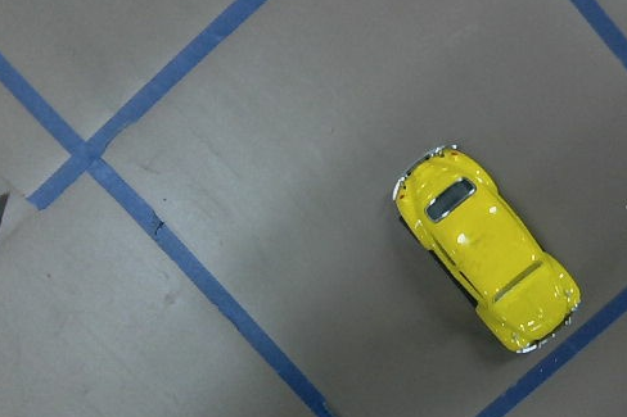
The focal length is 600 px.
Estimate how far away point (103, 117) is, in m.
0.301
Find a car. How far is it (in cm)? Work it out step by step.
Position in the image: (524, 294)
Opposite edges: (415, 161), (554, 332)
Span in pixels = sqrt((554 - 415)^2 + (332 - 161)^2) = 220 px
True span: about 10.9 cm
Distance = focal length * true span / span in pixels = 600 * 10.9 / 220 = 29.7 cm
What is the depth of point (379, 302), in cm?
31.4
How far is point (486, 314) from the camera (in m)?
0.297
